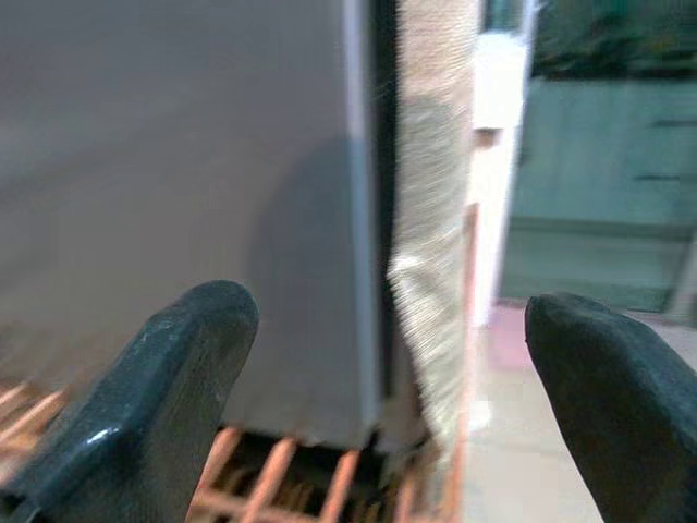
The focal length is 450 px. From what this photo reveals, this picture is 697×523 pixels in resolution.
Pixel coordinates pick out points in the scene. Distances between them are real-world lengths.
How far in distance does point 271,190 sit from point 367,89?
0.06 meters

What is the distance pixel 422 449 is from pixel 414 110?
19.4 centimetres

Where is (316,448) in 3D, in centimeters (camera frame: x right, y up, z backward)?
(-2.5, -12.6, -30.0)

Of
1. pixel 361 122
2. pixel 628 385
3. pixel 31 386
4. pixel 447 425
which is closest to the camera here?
pixel 628 385

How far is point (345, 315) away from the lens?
0.23 metres

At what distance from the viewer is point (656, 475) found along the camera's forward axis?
6.1cm

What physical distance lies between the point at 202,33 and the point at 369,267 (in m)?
0.13

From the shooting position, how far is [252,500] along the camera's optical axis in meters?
0.29

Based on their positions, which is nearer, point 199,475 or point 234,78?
point 199,475

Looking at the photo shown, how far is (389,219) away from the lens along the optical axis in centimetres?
20.9

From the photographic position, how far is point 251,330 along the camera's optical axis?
0.324 feet

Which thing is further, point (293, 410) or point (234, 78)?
point (293, 410)

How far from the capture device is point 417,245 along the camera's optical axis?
22.0 centimetres

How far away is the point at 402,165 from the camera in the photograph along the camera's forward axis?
20.1cm

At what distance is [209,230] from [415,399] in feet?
0.48

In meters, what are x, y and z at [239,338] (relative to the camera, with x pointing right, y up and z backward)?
(-0.023, -0.015, -0.090)

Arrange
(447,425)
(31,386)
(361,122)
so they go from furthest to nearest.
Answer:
(31,386) → (447,425) → (361,122)

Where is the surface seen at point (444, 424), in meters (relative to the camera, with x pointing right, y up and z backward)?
(0.055, -0.095, -0.259)

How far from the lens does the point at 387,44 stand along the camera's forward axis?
0.18m

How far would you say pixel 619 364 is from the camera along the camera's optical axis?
0.07 metres

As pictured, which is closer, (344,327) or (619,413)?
(619,413)

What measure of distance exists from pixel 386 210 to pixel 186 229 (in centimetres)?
10.7

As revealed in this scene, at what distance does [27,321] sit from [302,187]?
0.25 m
